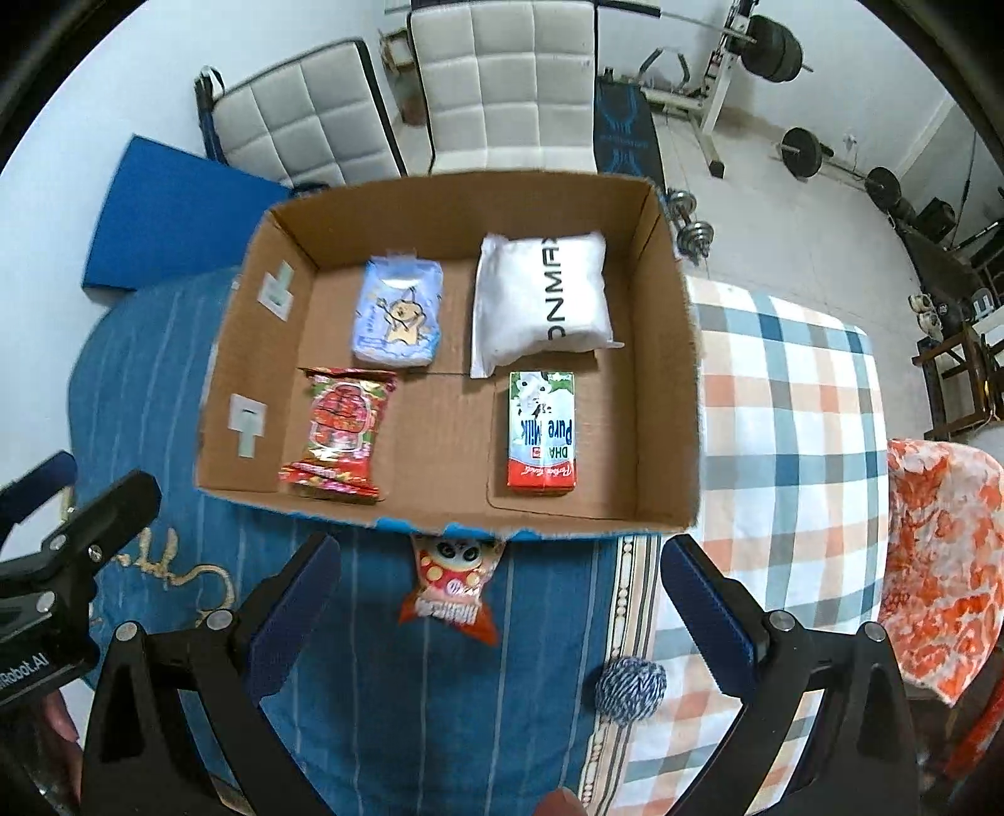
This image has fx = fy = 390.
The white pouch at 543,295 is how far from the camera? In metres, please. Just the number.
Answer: 0.267
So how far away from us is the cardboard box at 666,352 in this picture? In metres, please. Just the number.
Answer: 0.245
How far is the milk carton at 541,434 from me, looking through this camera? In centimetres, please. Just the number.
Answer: 27.4
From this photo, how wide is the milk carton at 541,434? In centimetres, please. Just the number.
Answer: 4.7
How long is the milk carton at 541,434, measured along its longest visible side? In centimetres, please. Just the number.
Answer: 8.8
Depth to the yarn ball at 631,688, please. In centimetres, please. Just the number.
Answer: 22.2
